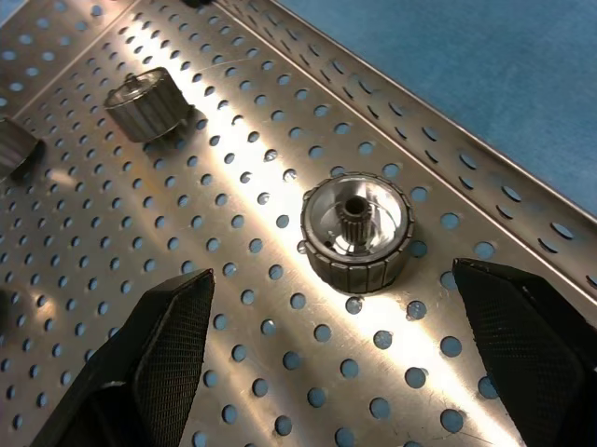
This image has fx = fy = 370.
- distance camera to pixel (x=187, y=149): 196 millimetres
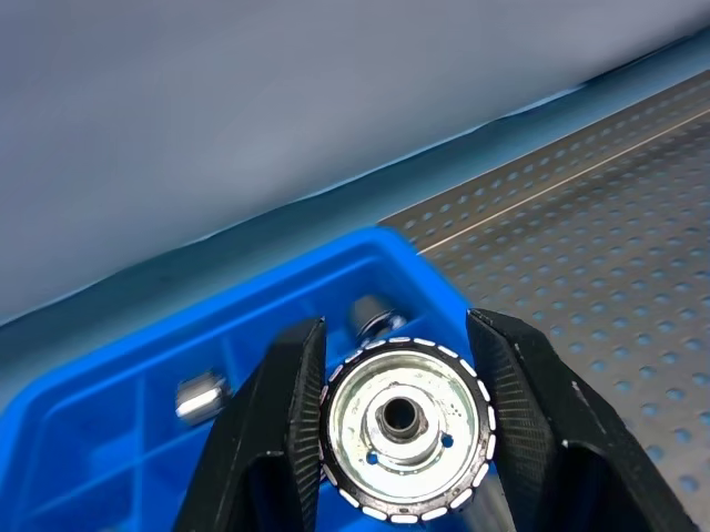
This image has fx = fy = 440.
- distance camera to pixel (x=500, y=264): 316 millimetres
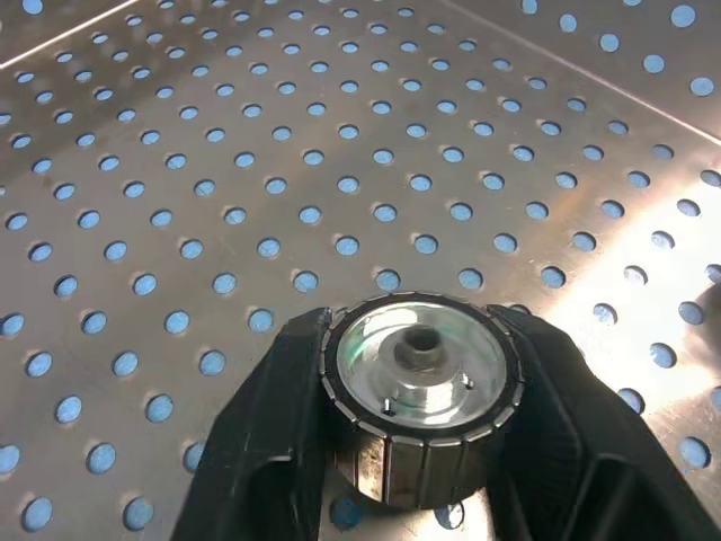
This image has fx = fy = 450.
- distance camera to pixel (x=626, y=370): 115 millimetres
